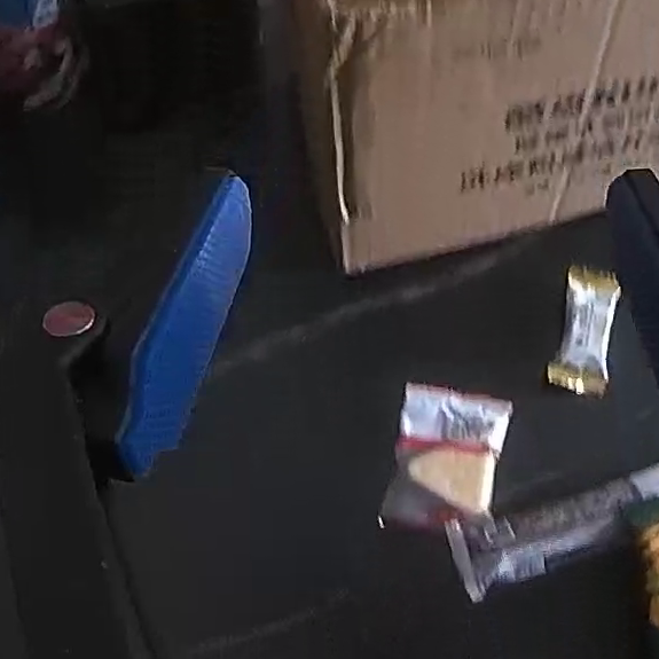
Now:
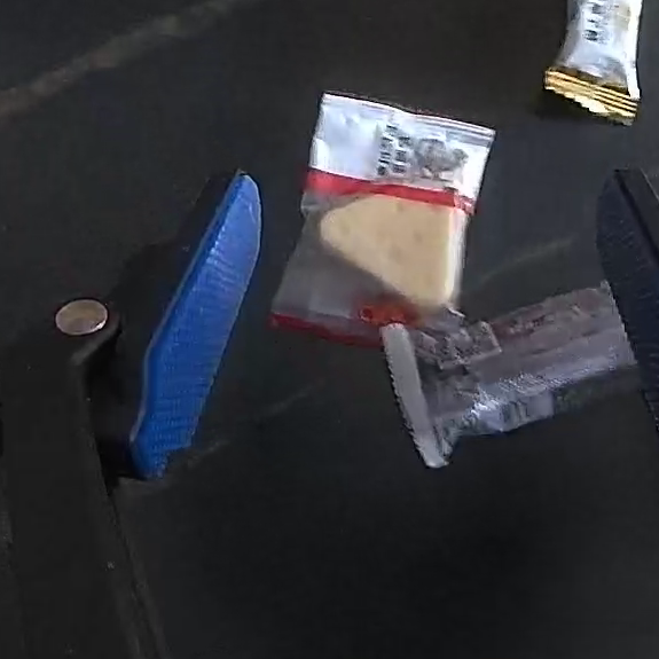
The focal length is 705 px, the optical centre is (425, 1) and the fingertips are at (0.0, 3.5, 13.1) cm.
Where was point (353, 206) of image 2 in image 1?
[427, 455]
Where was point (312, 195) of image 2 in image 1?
[401, 449]
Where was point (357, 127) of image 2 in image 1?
[428, 407]
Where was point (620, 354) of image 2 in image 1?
[585, 538]
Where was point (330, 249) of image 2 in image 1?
[414, 481]
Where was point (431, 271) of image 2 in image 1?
[475, 491]
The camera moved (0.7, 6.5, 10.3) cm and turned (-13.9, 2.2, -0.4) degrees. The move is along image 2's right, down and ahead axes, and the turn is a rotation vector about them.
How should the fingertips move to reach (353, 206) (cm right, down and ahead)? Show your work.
In image 1: (427, 455)
Lens distortion: significant, but it mostly cancels in the depth
Without the rotation = (427, 455) rotated by (13.9, -2.2, 0.4) degrees = (399, 242)
Shift in x = 399 − 353 = 46 px
Pixels from centre = 399 − 425 = -26 px
Depth = (focal length × move right − pixels from centre × move ahead) / shift = (705 × 0.7 − (-26) × 10.3) / 46 = (493.5 − (-267.8)) / 46 = 761.3 / 46 = 16.6 cm
Right of the camera = (x − centre x) × depth / focal length = (353 − 425) × 16.6 / 705 = -1.7 cm
Down from the camera = (y − centre y) × depth / focal length = (206 − 1) × 16.6 / 705 = 4.8 cm
From the fingertips = (right, down, depth) − fingertips = (-1.7, 4.8, 16.6) − (0.0, 3.5, 13.1) = (-1.7, 1.3, 3.5) cm
Between the fingers? no
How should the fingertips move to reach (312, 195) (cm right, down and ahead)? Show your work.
In image 1: (401, 449)
Lens distortion: significant, but it mostly cancels in the depth
Without the rotation = (401, 449) rotated by (13.9, -2.2, 0.4) degrees = (376, 238)
Shift in x = 376 − 312 = 64 px
Pixels from centre = 376 − 425 = -49 px
Depth = (focal length × move right − pixels from centre × move ahead) / shift = (705 × 0.7 − (-49) × 10.3) / 64 = (493.5 − (-504.7)) / 64 = 998.2 / 64 = 15.6 cm
Right of the camera = (x − centre x) × depth / focal length = (312 − 425) × 15.6 / 705 = -2.5 cm
Down from the camera = (y − centre y) × depth / focal length = (195 − 1) × 15.6 / 705 = 4.3 cm
From the fingertips = (right, down, depth) − fingertips = (-2.5, 4.3, 15.6) − (0.0, 3.5, 13.1) = (-2.5, 0.8, 2.5) cm
Between the fingers? no
